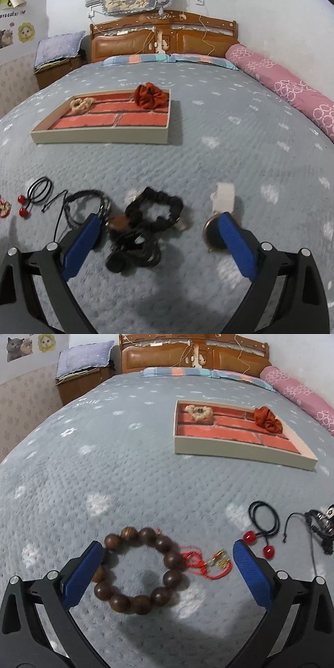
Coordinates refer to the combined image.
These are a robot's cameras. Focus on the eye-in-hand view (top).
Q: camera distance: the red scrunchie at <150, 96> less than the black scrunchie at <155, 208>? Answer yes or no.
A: No.
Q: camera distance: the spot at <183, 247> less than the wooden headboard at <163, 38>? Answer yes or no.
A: Yes.
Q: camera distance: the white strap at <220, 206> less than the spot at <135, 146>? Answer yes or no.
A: Yes.
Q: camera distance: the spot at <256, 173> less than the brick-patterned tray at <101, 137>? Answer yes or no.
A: Yes.
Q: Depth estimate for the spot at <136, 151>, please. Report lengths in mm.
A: 272
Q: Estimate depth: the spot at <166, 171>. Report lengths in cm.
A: 24.1
